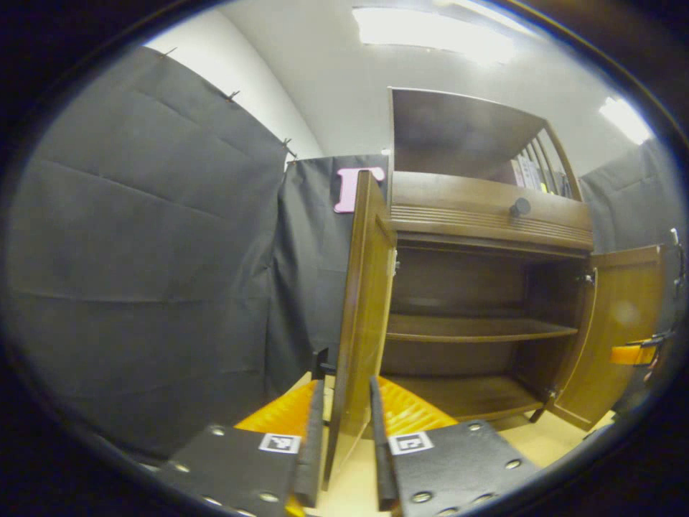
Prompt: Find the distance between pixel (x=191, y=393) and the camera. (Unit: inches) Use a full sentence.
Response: The distance between the lens and pixel (x=191, y=393) is 25.2in.

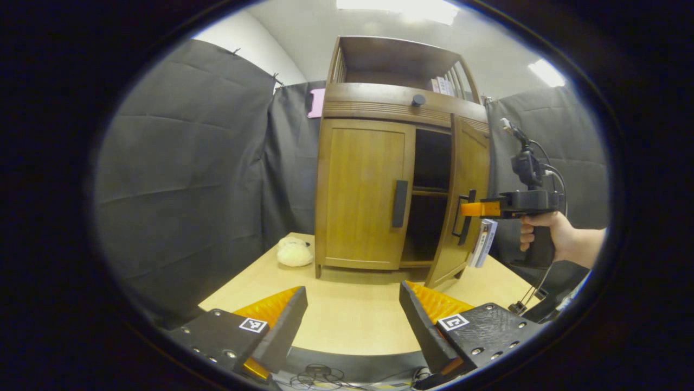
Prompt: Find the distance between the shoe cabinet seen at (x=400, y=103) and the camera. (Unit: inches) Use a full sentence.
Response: The distance between the lens and the shoe cabinet seen at (x=400, y=103) is 17.5in.

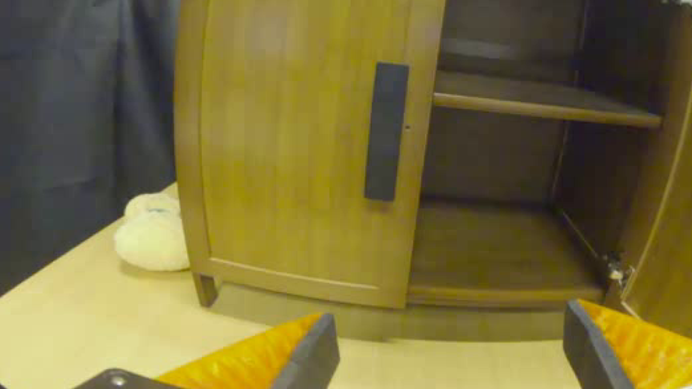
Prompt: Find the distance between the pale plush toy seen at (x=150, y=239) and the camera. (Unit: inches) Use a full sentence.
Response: The distance between the lens and the pale plush toy seen at (x=150, y=239) is 26.9in.

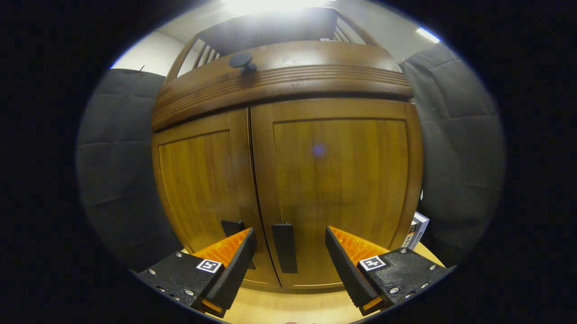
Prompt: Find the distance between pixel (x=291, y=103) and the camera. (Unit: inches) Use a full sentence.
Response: The distance between the lens and pixel (x=291, y=103) is 6.9in.

